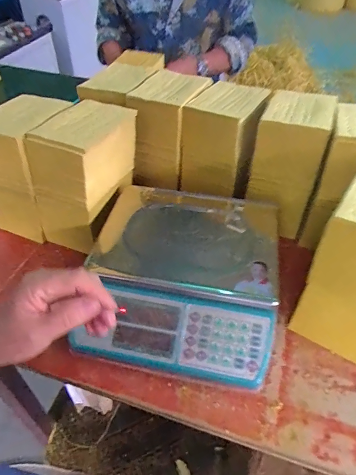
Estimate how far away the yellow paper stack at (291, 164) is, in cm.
71.6
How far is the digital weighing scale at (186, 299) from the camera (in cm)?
56.1
